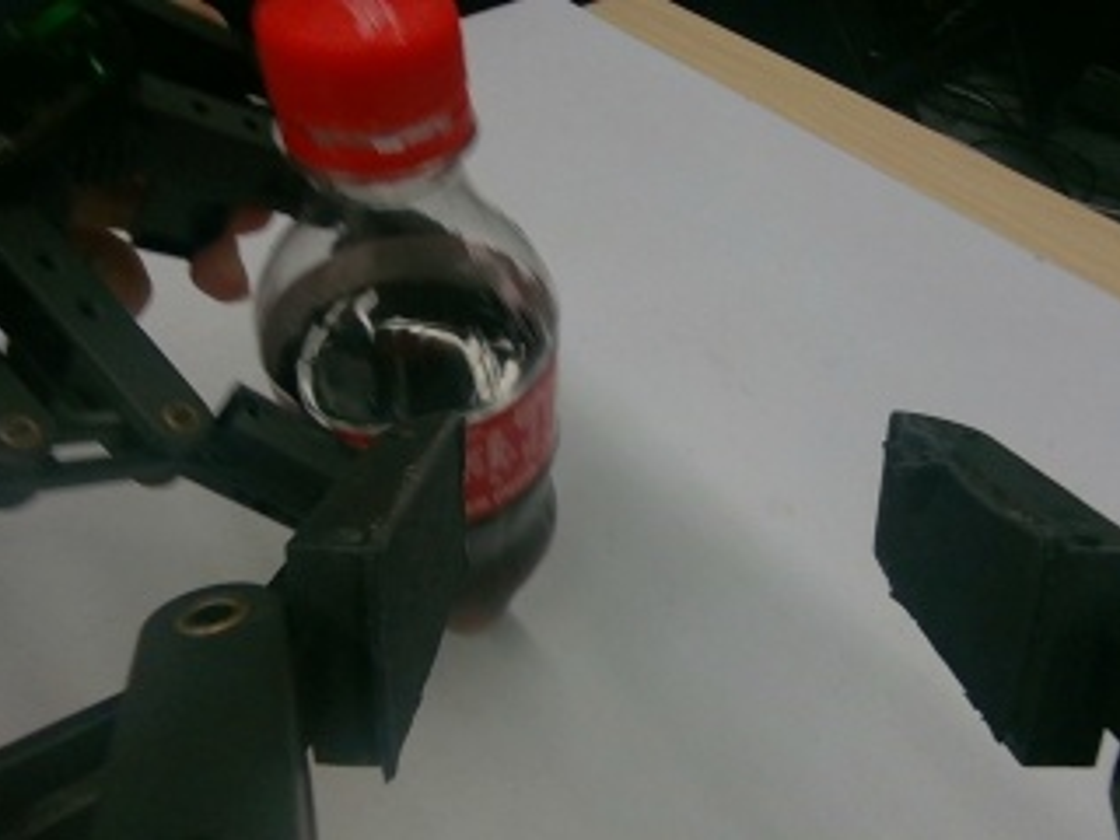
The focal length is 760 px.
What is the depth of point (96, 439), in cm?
12.2
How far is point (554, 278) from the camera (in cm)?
36.6
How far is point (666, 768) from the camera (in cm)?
22.7
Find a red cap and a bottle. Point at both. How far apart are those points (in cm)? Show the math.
Red cap: pixel (362, 57), depth ≈ 11.0 cm
Bottle: pixel (407, 309), depth ≈ 14.5 cm
Difference across the image ≈ 3.2 cm
Depth difference = 14.5 - 11.0 = 3.5 cm
Distance = √(difference across the image² + depth difference²) = √(3.2² + 3.5²) = 4.7 cm
